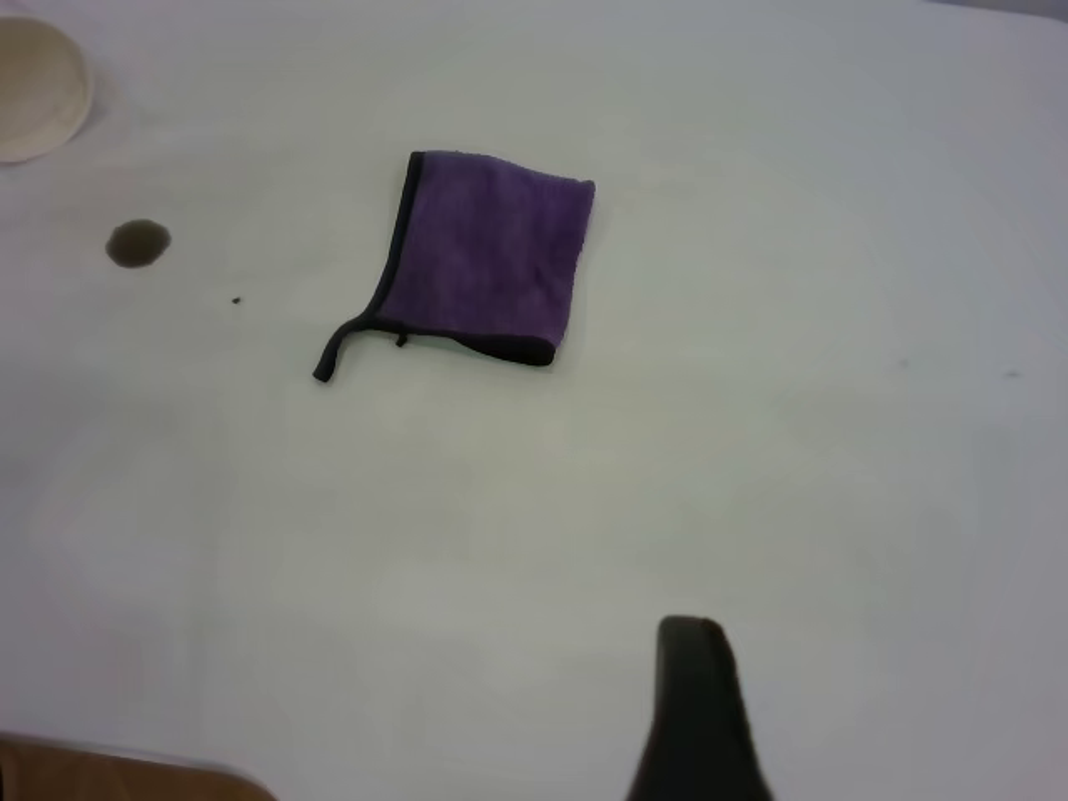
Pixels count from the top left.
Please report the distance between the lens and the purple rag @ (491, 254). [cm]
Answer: It's about 57.3 centimetres away.
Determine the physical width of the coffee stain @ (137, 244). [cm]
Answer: My estimate is 3.6 centimetres.
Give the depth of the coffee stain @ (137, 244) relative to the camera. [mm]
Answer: Estimated at 587 millimetres.
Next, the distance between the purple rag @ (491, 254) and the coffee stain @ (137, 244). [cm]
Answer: About 20.4 centimetres.
